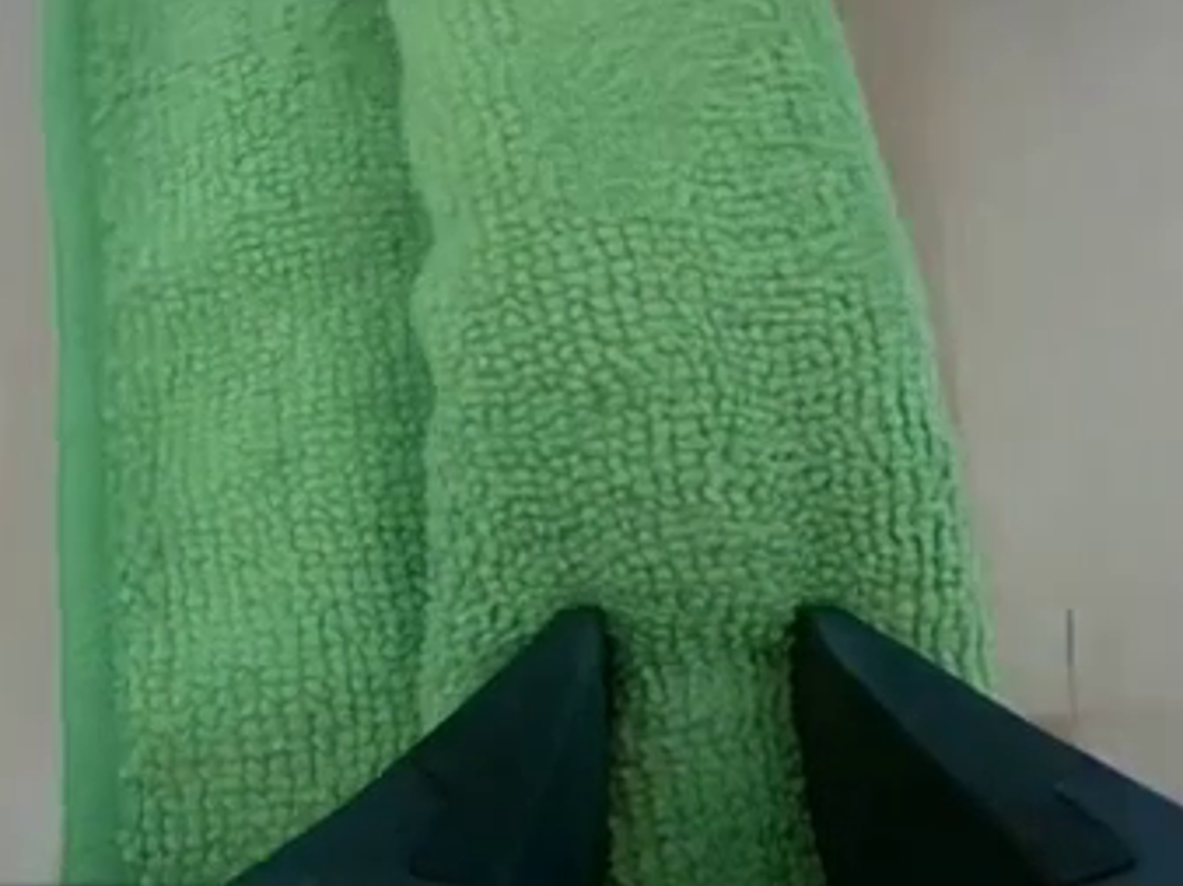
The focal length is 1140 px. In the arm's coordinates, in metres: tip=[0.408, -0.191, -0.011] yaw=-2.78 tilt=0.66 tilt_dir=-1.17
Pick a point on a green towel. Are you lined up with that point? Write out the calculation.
Green towel: pixel (505, 281)
Where the gripper would land if lowered vertically: (691, 664)
Offset right in the image: about -0.019 m
Offset up in the image: about 0.036 m
Image right, in the arm's axes = (cos(yaw), sin(yaw)) = (cos(-2.78), sin(-2.78)) = (-0.935, -0.354)
Image up, in the arm's axes = (-sin(yaw), cos(yaw)) = (0.354, -0.935)
Move = offset right * image right + offset up * image up = -0.019 * (-0.935, -0.354) + 0.036 * (0.354, -0.935) = (0.031, -0.027) m
Target = tip + move = (0.408, -0.191) + (0.031, -0.027) = (0.439, -0.218) m
Distance to move = sqrt(0.031^2 + (-0.027)^2) = 0.041 m
Lined up (within 0.02 m)? 0.041 >= 0.02, so no
